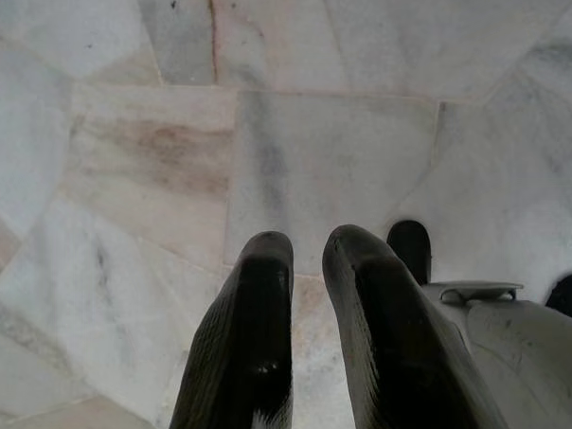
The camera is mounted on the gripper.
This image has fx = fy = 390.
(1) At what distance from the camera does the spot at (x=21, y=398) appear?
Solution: 81.5 centimetres
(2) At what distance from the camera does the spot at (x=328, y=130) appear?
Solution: 68.1 centimetres
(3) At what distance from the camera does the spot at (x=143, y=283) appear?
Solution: 75.1 centimetres
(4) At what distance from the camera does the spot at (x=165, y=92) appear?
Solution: 73.4 centimetres
